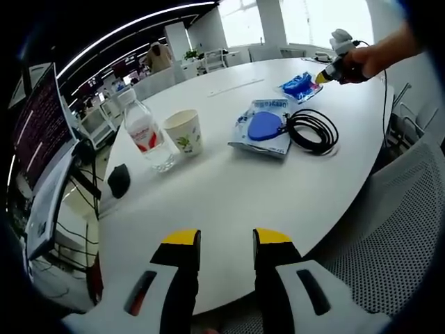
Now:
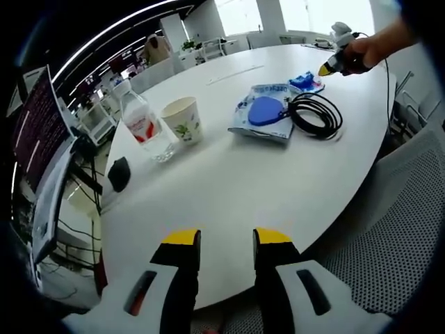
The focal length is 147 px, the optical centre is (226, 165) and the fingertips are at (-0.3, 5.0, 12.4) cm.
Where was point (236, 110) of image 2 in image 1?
[236, 125]
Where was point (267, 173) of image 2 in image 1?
[264, 187]
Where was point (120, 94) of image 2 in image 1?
[125, 102]
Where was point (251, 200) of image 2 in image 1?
[249, 211]
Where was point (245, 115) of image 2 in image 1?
[244, 129]
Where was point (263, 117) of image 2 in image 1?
[262, 132]
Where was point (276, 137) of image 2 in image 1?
[274, 153]
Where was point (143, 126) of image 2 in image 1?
[146, 136]
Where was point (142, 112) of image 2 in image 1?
[145, 122]
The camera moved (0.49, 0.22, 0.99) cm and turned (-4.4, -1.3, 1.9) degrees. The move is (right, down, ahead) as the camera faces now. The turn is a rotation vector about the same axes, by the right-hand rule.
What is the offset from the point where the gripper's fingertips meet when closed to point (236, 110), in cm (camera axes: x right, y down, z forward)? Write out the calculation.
Match in image 1: (236, 125)
Lens distortion: small
With the camera's turn undone = (236, 125) rotated by (4.4, 1.3, -1.9) degrees = (238, 112)
Parallax in x = 238 - 236 = 2 px, too small to triangulate
Estimated depth ≈ 30.3 cm
Right of the camera ≈ 2.2 cm
Down from the camera ≈ -11.8 cm
Offset = (right, down, depth) - fingertips = (2.2, -11.8, 30.3) - (-0.3, 5.0, 12.4) = (2.5, -16.8, 17.9) cm
Between the fingers? no
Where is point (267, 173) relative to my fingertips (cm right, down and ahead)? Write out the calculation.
Match in image 1: (264, 187)
Lens distortion: small
With the camera's turn undone = (264, 187) rotated by (4.4, 1.3, -1.9) degrees = (268, 174)
Parallax in x = 268 - 267 = 1 px, too small to triangulate
Estimated depth ≈ 20.6 cm
Right of the camera = (x - centre x) × depth / focal length = (267 - 226) × 20.6 / 147 = 5.7 cm
Down from the camera = (y - centre y) × depth / focal length = (173 - 165) × 20.6 / 147 = 1.1 cm
Offset = (right, down, depth) - fingertips = (5.7, 1.1, 20.6) - (-0.3, 5.0, 12.4) = (6.0, -3.9, 8.2) cm
Between the fingers? no
